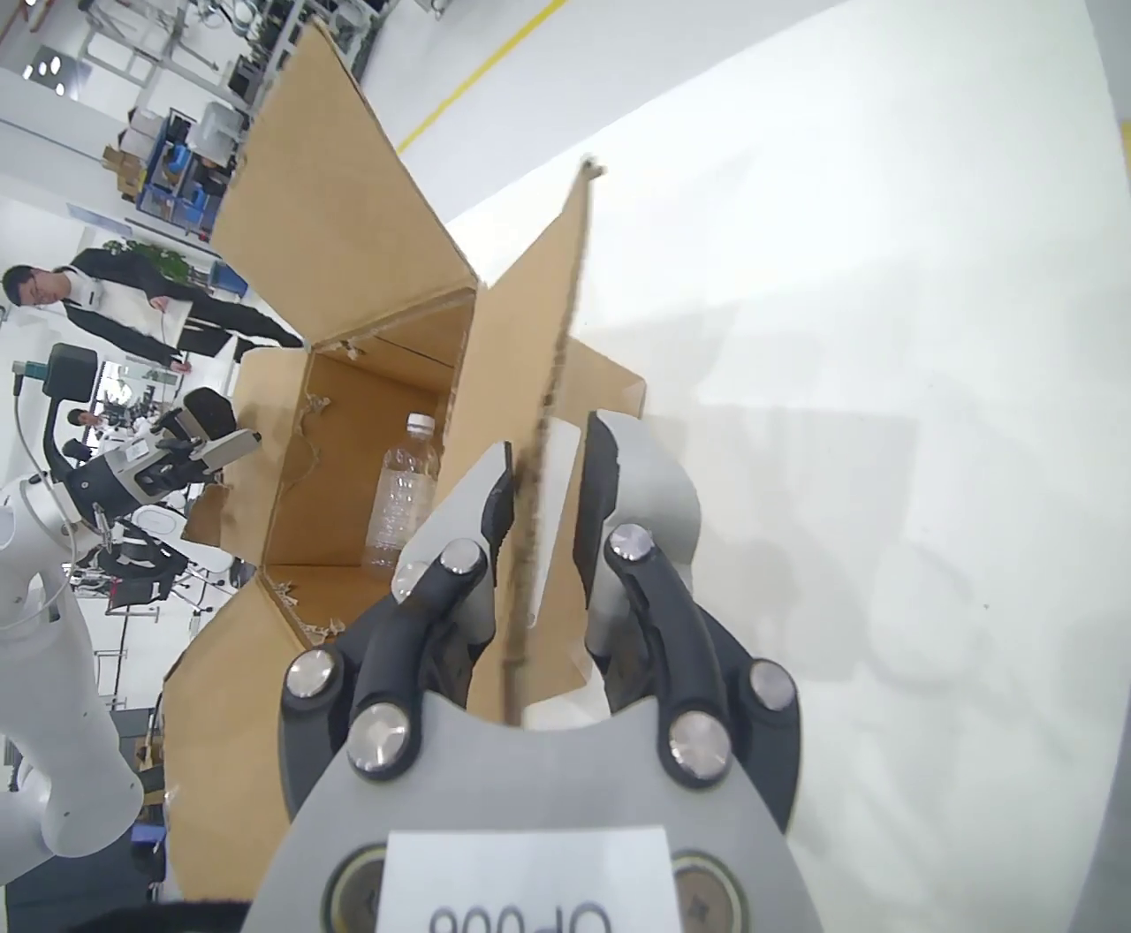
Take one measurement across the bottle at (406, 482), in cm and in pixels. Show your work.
Physical span ≈ 17.2 cm
Edge pixels: (387, 571), (422, 414)
Apparent span = √((422 − 387)² + (571 − 414)²) = 161 px
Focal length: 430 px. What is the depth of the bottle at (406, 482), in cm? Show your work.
Distance from the camera = focal length × physical span ÷ apparent span = 430 × 17.2 ÷ 161 = 45.9 cm
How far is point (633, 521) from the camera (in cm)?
9.8
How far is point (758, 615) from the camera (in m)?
0.236
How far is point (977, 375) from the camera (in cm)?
18.5
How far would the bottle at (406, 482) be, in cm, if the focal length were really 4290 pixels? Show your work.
Distance from the camera = focal length × physical span ÷ apparent span = 4290 × 17.2 ÷ 161 = 458.3 cm
